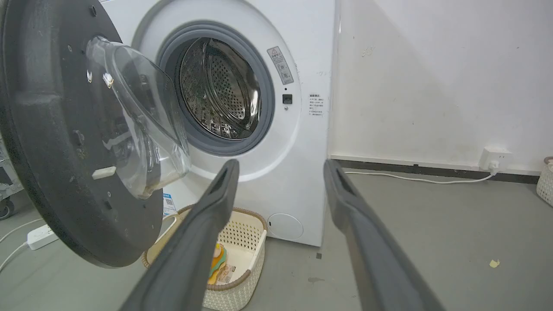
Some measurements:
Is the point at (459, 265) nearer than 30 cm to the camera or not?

No.

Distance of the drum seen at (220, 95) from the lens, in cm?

92.3 cm.

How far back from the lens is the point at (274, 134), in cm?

54.0 cm.

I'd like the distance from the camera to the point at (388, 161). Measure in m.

1.007 m.

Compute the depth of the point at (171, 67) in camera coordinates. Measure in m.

0.570 m.

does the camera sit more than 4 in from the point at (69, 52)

Yes.

